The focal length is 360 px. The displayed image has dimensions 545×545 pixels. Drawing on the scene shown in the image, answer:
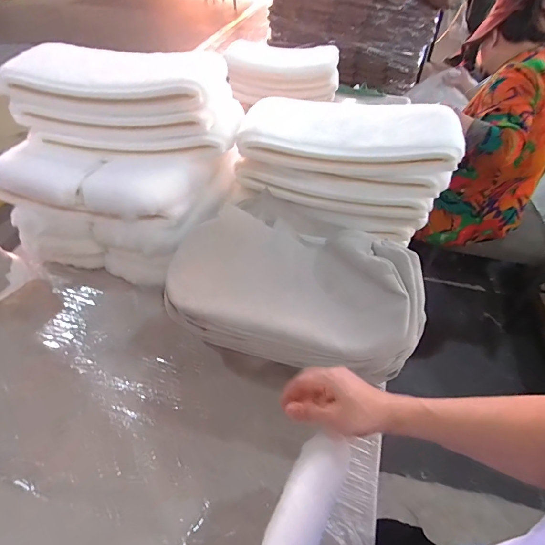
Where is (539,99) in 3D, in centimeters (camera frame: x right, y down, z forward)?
(80.0, -51.8, 109.4)

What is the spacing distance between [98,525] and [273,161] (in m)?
0.746

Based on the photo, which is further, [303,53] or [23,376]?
[303,53]

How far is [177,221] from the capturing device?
0.785 meters

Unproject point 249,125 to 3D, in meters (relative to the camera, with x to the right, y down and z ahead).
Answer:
(-0.054, -0.350, 0.866)

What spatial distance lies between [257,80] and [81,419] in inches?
55.79

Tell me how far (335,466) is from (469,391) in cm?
128.1

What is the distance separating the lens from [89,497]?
1.966ft

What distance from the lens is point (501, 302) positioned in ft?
5.708

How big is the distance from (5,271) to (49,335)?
0.576 feet

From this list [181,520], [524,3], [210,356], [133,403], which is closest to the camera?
[181,520]

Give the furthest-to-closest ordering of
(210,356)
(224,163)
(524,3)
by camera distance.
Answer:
(524,3), (224,163), (210,356)

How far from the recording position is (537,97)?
3.579 feet

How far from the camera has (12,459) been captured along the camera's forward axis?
64.4 centimetres

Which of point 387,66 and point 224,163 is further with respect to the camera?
point 387,66

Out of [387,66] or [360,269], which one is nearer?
[360,269]

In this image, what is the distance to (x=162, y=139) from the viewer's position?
0.799m

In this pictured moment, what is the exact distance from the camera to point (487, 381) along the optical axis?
146.9 centimetres

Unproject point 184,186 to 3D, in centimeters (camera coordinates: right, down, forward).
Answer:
(-18.9, -18.5, 78.5)

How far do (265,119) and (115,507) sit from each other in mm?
833

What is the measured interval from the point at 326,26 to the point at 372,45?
1.069 feet

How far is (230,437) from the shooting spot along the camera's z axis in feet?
2.203

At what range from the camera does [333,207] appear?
2.899ft
